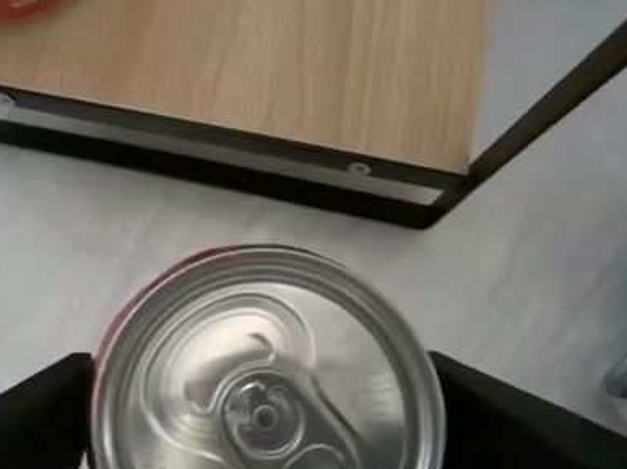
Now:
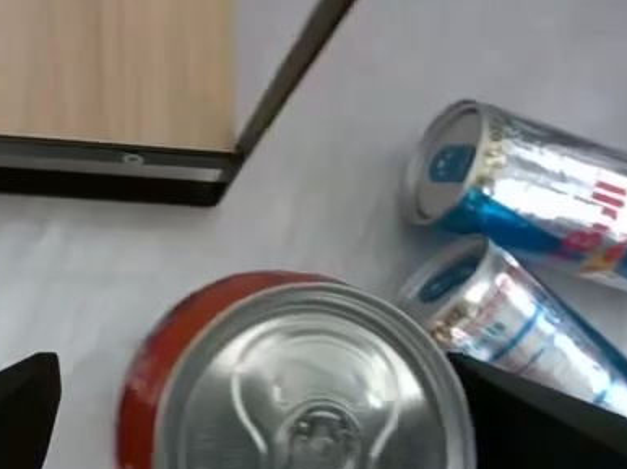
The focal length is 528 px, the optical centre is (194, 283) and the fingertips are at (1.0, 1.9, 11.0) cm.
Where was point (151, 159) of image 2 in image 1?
[378, 171]
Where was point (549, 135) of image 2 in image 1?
out of view
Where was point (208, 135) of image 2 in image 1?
[442, 155]
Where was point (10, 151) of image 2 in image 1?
[244, 147]
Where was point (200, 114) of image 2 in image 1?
[437, 133]
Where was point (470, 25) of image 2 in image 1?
out of view
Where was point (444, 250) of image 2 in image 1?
out of view
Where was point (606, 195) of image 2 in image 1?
out of view
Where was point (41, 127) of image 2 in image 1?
[279, 128]
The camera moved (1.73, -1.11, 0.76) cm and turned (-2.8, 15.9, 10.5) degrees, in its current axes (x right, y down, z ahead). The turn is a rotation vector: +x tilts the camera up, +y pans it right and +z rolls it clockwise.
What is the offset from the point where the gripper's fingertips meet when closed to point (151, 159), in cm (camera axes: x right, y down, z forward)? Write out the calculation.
Same point in image 1: (378, 171)
Lens distortion: small
With the camera's turn undone = (378, 171) rotated by (2.8, -15.9, -10.5) degrees = (202, 132)
Disparity in x = 202 - 151 = 51 px
Pixels from centre = 202 - 194 = 8 px
Depth = (focal length × move right - pixels from centre × move ahead) / disparity = (528 × 1.73 - 8 × 0.76) / 51 = (913.44 - 6.08) / 51 = 907.36 / 51 = 17.8 cm
Right of the camera = (x - centre x) × depth / focal length = (151 - 194) × 17.8 / 528 = -1.4 cm
Down from the camera = (y - centre y) × depth / focal length = (159 - 283) × 17.8 / 528 = -4.2 cm
Offset = (right, down, depth) - fingertips = (-1.4, -4.2, 17.8) - (1.0, 1.9, 11.0) = (-2.4, -6.1, 6.8) cm
Is that point where the fingertips would close? no
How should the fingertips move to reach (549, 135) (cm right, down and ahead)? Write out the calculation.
Same point in image 1: out of view, so can't triangulate
Depth by eye ≈ 19.6 cm
Right of the camera ≈ 13.4 cm
Down from the camera ≈ -5.6 cm
Offset = (right, down, depth) - fingertips = (13.4, -5.6, 19.6) - (1.0, 1.9, 11.0) = (12.4, -7.5, 8.6) cm
Is that point where the fingertips would close? no
